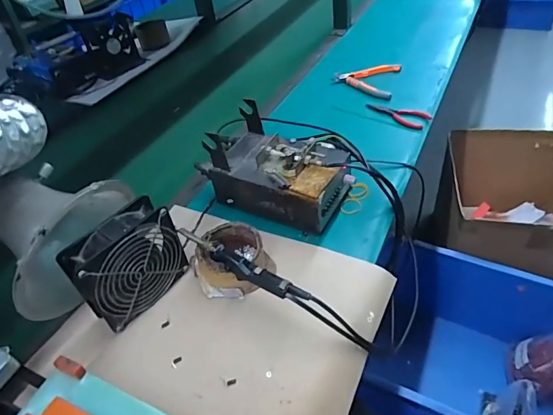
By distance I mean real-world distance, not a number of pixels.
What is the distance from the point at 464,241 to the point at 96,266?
965 mm

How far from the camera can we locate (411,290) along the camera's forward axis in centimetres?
112.1

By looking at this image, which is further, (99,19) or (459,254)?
(459,254)

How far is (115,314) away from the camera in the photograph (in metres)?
0.479

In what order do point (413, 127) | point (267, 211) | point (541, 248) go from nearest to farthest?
point (267, 211) → point (413, 127) → point (541, 248)

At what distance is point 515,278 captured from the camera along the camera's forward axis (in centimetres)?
103.6

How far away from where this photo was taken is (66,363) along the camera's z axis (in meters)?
0.419

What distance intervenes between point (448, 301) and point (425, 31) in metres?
0.746

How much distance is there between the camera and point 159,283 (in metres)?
0.514

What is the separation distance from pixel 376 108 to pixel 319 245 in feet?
1.169

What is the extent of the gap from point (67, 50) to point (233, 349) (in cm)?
91.3

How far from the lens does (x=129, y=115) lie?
91.7 centimetres

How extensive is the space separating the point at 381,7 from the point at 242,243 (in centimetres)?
97.5

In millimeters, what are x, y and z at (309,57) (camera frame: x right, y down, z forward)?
(87, -398, 1065)

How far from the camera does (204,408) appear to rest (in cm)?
42.1

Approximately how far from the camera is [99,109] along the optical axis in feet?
3.120

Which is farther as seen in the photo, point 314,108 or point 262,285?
point 314,108

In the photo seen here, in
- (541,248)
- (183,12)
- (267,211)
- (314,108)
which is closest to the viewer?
(267,211)

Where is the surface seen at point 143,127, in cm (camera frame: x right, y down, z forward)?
(-27.4, -16.5, 84.6)

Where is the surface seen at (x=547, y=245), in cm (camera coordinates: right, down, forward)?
(68.5, 9.6, 102.8)

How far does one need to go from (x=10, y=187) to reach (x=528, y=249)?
112.0 cm

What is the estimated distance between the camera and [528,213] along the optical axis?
1.350 m

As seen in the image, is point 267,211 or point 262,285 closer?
point 262,285
